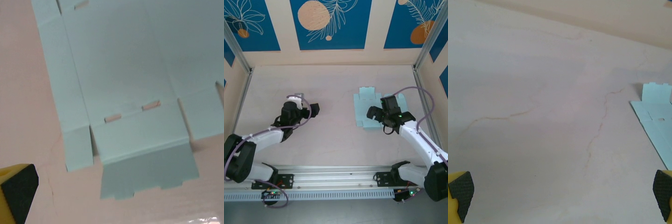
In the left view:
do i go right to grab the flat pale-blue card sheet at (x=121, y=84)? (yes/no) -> no
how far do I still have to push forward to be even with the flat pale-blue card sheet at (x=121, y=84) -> About 13.5 cm.
